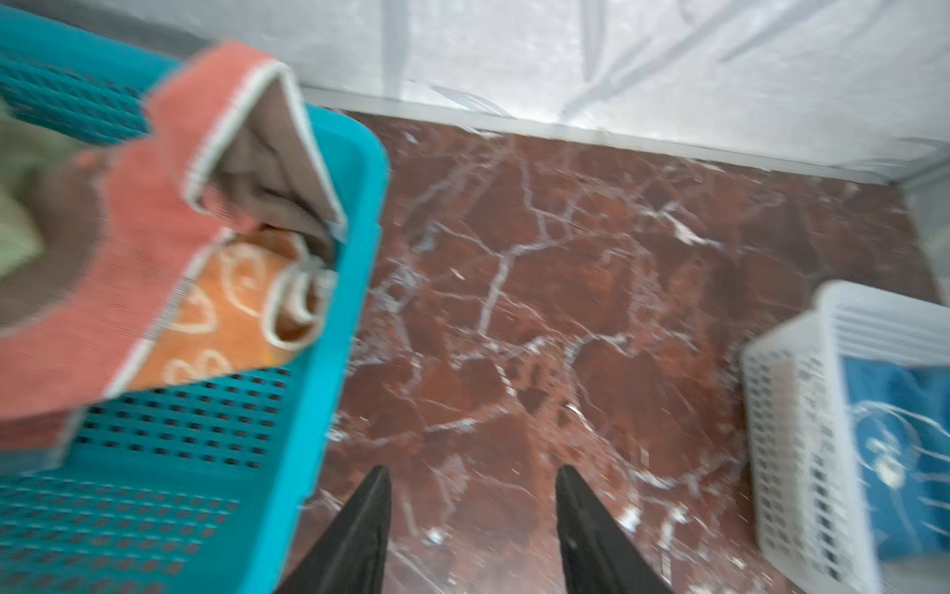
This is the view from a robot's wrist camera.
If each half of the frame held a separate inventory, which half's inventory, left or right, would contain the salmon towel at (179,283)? left
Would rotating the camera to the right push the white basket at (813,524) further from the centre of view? no
